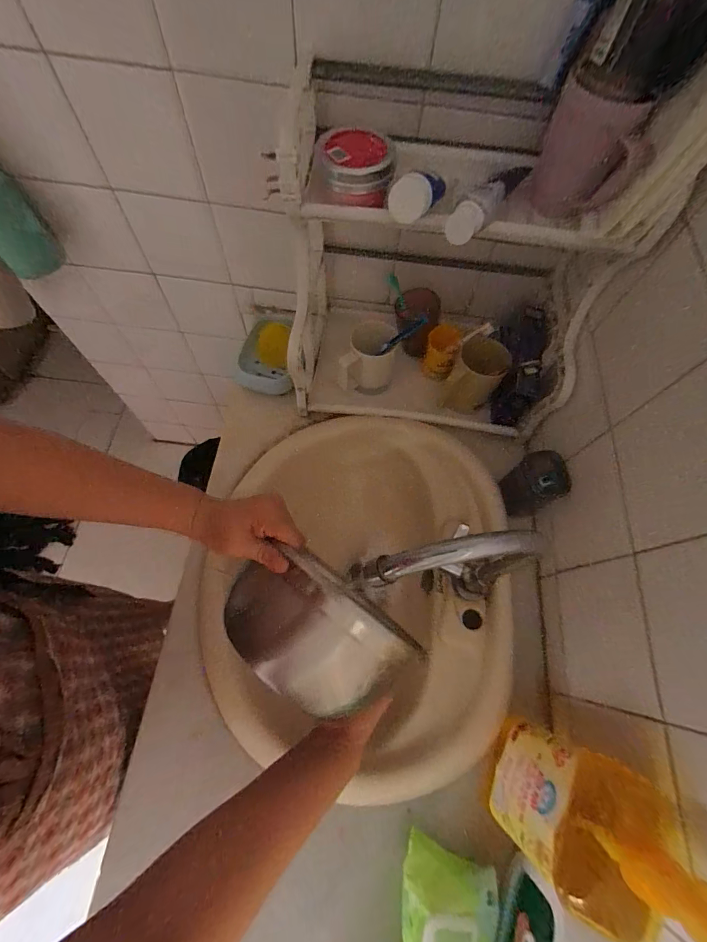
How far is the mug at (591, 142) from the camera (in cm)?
38.8
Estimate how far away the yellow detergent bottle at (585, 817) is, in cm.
33.9
